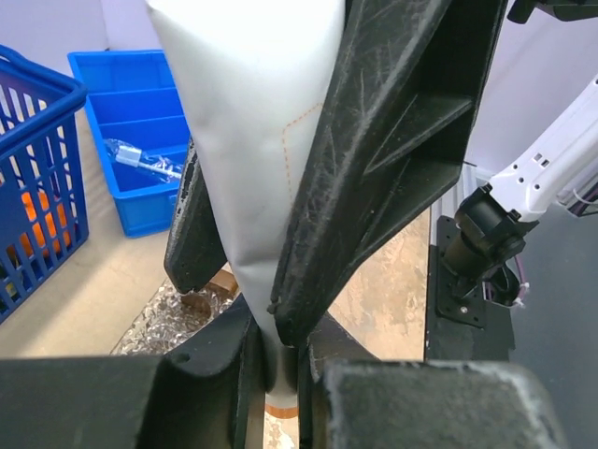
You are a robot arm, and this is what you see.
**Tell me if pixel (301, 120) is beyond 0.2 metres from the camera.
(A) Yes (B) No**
B

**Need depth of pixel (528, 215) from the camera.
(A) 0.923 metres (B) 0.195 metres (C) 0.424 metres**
C

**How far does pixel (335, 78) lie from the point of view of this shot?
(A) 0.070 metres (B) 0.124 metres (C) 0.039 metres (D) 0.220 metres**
A

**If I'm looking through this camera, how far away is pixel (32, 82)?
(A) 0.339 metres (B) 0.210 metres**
A

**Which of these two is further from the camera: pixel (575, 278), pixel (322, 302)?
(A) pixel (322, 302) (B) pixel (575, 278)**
B

